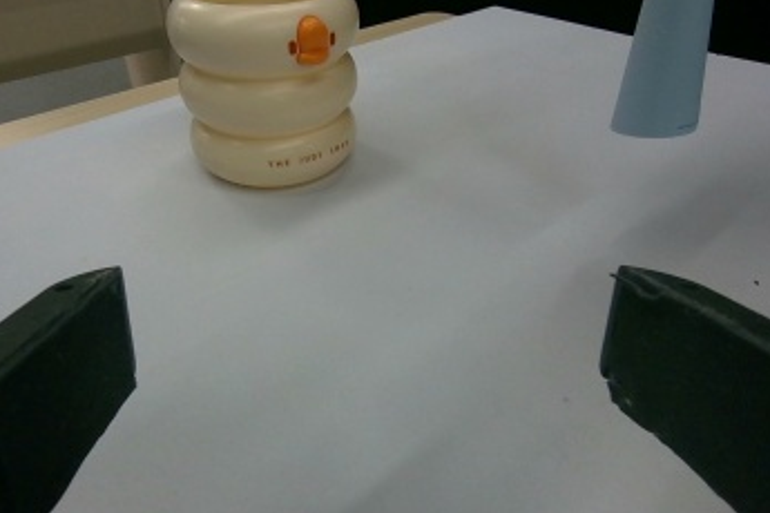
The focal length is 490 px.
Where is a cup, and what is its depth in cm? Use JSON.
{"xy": [260, 32], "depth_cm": 22.9}
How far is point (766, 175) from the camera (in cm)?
29.5
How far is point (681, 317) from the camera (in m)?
0.073
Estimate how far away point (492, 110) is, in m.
0.373
